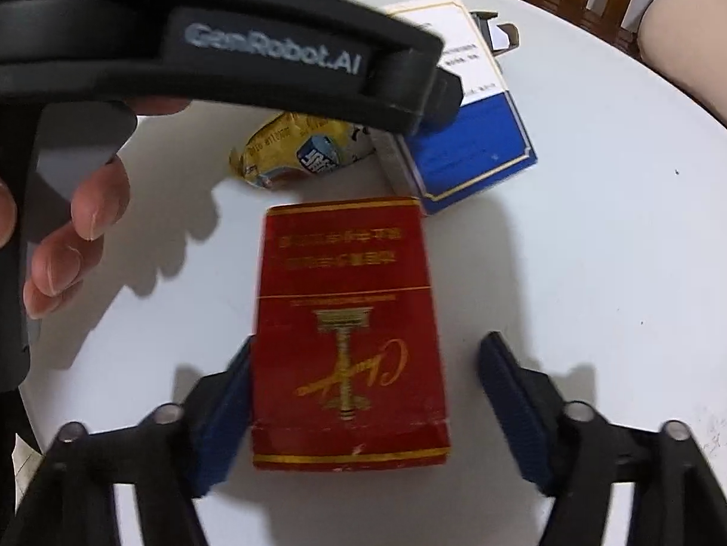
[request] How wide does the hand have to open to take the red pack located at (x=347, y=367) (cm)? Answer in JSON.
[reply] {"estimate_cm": 5.1}
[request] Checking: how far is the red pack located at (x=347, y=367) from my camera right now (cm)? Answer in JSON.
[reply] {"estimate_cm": 9.3}
